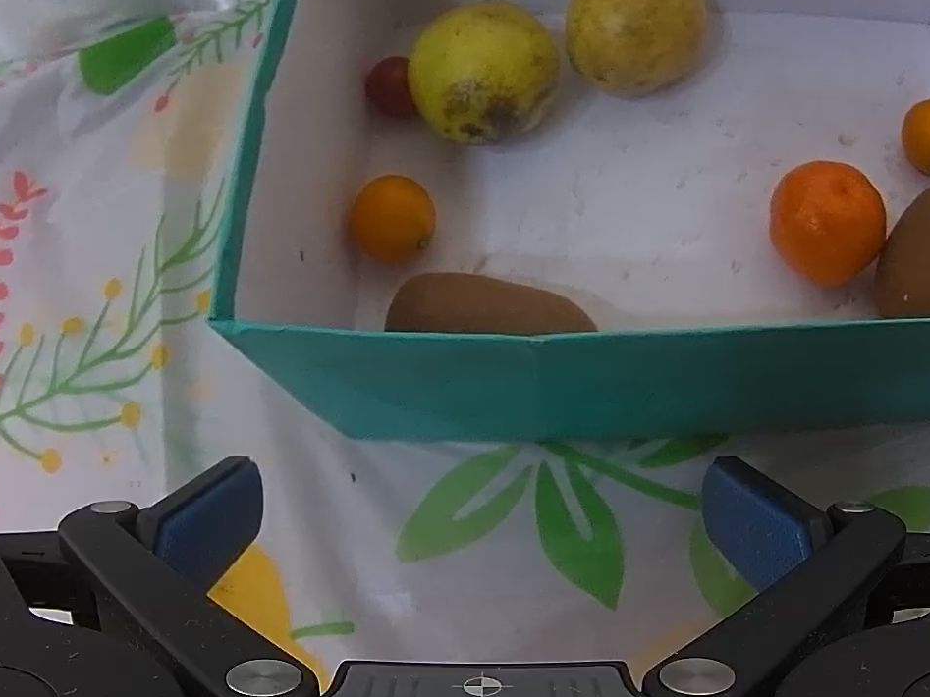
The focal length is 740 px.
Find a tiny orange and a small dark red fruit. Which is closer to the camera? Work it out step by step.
Tiny orange: at (392, 219), depth ≈ 26.5 cm
Small dark red fruit: at (392, 86), depth ≈ 30.2 cm
Comparison: 26.5 < 30.2
Answer: tiny orange
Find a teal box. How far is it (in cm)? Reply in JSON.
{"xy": [675, 386], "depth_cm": 18.4}
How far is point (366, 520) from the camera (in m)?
0.25
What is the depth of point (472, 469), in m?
0.25
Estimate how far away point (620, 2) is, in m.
0.26
